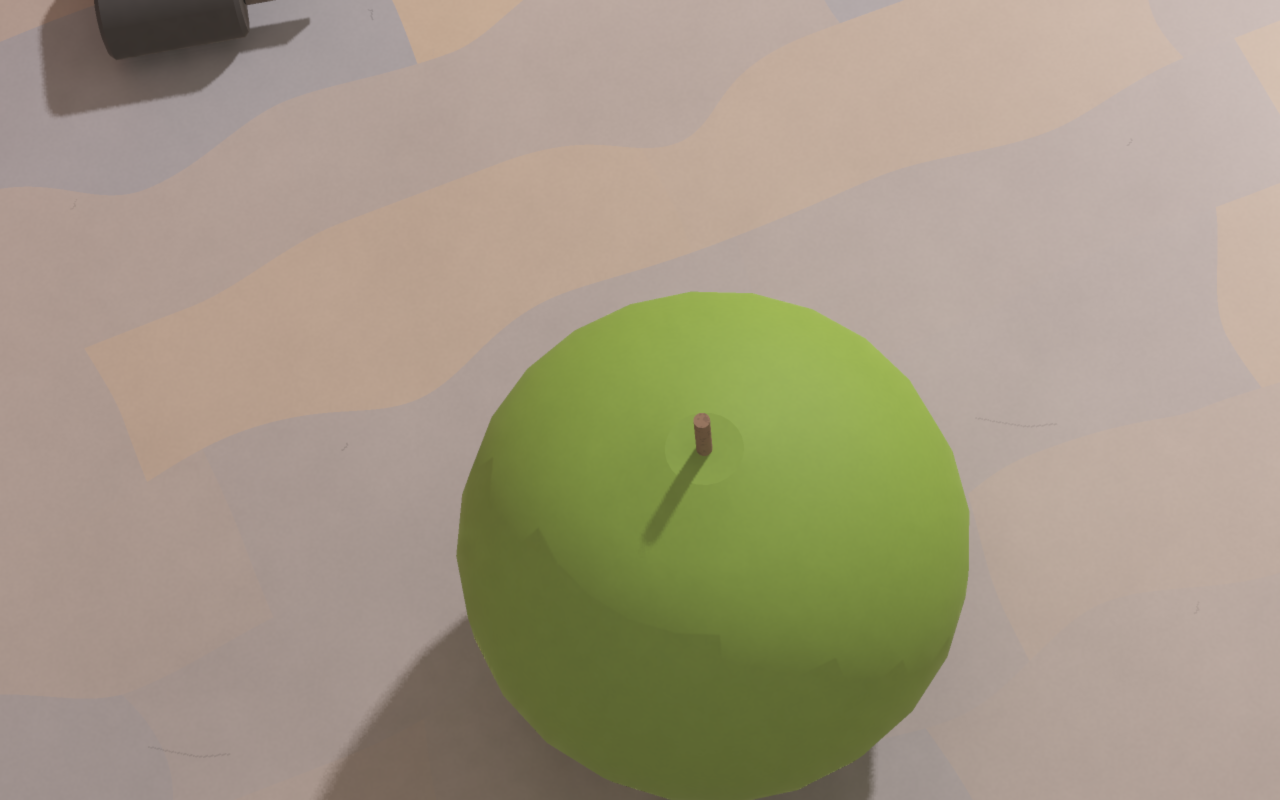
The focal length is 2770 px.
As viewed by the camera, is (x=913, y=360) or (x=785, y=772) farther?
(x=913, y=360)

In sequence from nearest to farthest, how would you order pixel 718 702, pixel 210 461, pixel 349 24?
pixel 718 702 → pixel 210 461 → pixel 349 24

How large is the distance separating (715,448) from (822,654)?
0.116 ft

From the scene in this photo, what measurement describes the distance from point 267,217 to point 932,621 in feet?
0.554

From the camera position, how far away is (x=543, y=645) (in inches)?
16.83

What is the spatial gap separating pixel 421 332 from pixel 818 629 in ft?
0.429

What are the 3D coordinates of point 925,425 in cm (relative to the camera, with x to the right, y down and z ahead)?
(4.5, 0.4, 44.1)

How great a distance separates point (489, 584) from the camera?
0.435m

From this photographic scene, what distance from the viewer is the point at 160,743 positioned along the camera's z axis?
488 mm

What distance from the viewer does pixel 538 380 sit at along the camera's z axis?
442 mm

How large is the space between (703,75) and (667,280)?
46 mm

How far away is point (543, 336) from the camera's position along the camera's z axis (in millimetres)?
518

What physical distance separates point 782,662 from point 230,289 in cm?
15.9

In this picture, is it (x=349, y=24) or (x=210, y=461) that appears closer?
(x=210, y=461)

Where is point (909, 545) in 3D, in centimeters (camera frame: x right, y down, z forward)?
(4.2, 2.2, 42.7)

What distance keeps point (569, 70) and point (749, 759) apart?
0.552 ft

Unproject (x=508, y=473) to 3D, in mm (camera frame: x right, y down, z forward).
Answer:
(-21, 12, 434)

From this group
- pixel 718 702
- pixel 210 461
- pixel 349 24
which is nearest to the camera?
pixel 718 702

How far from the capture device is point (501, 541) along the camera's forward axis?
43.1cm

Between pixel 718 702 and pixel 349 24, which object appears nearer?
pixel 718 702

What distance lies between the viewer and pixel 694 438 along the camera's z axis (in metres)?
0.422

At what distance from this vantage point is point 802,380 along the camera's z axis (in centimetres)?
42.9

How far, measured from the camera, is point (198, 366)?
52.0 cm
